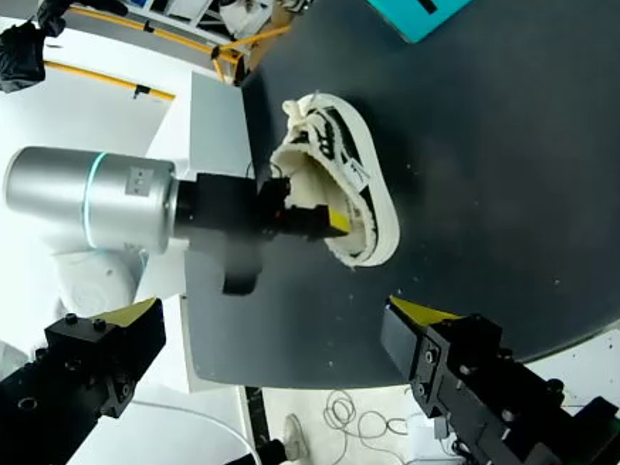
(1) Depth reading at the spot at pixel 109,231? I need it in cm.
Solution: 22.9
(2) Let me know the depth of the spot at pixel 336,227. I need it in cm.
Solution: 33.0
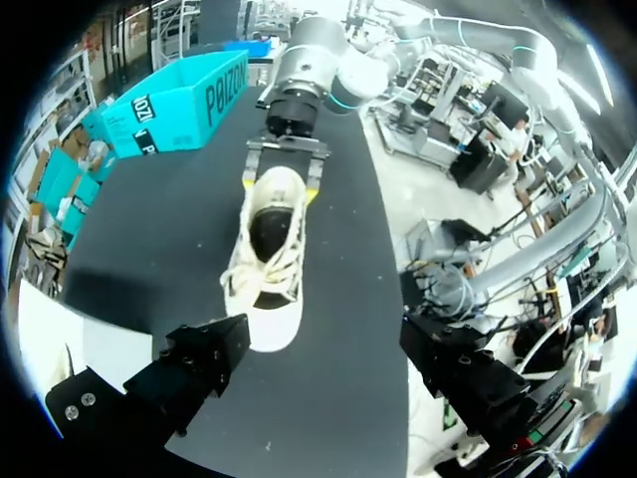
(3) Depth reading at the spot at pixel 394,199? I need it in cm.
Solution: 153.1
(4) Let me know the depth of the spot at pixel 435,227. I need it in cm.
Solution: 103.8
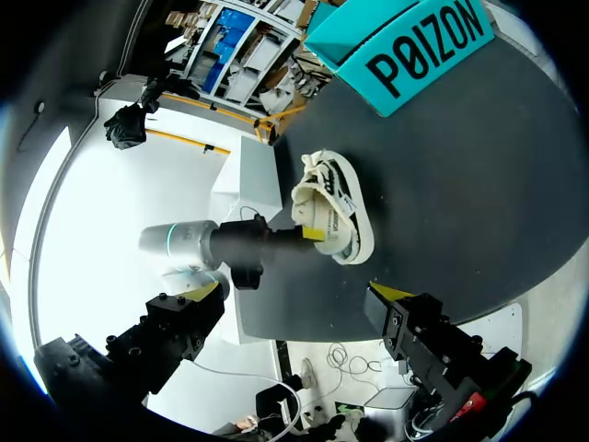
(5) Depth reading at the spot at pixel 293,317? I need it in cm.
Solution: 46.1
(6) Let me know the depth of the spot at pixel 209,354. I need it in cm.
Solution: 120.4
